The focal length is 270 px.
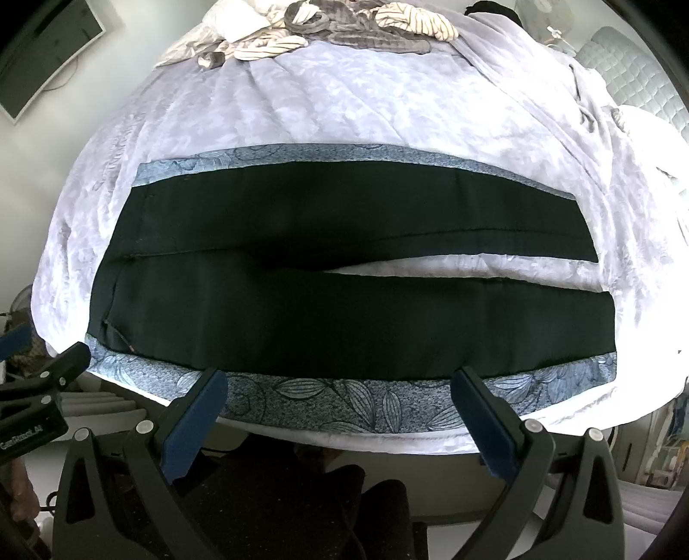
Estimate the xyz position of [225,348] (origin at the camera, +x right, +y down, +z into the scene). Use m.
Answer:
(-0.110, 0.055, 0.237)

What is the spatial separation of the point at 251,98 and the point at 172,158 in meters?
0.18

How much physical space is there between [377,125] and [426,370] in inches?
13.55

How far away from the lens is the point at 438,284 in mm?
256

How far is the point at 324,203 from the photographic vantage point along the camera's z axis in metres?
0.30

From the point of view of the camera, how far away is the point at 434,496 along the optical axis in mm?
785

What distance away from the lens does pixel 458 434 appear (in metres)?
0.20

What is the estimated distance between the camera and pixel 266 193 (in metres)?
0.30

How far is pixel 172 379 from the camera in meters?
0.23

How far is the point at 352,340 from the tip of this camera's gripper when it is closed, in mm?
106

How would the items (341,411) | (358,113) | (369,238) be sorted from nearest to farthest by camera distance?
(341,411), (369,238), (358,113)

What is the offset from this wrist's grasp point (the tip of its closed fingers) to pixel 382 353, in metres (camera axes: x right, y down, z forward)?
(0.039, 0.019, 0.100)

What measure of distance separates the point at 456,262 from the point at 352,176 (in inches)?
6.46

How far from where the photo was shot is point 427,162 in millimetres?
316

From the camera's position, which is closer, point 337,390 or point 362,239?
point 337,390

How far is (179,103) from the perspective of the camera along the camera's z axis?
1.231ft

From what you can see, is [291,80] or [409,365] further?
[291,80]

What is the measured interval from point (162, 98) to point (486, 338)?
77.1cm

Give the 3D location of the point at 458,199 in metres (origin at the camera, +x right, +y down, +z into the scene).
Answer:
(0.152, -0.115, 0.291)

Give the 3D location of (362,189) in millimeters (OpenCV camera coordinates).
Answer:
(30, -123, 300)

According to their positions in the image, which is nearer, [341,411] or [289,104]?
[341,411]

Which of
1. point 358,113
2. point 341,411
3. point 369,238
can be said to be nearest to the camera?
point 341,411

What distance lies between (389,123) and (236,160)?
9.35 inches

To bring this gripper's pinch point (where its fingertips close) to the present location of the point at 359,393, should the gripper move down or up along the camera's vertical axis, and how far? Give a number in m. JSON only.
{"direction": "down", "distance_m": 0.053}

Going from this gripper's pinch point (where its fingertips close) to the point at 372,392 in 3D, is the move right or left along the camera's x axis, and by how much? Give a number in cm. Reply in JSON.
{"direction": "right", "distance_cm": 3.0}

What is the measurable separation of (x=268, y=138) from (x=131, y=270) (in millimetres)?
274

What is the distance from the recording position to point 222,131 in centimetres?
34.3
